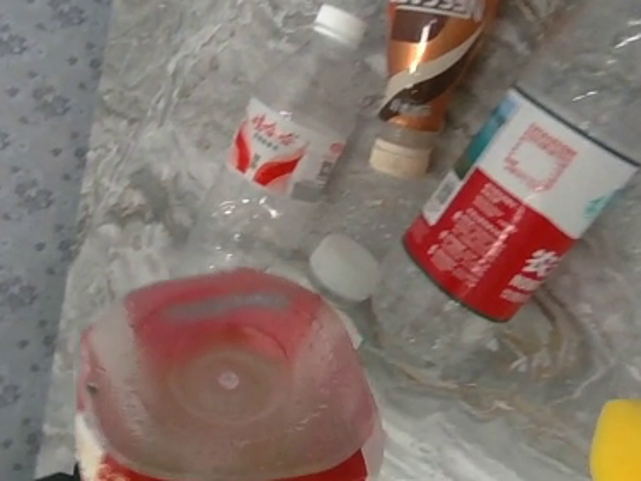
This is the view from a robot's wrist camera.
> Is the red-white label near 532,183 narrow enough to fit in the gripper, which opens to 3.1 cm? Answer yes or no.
no
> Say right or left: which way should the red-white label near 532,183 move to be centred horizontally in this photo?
left
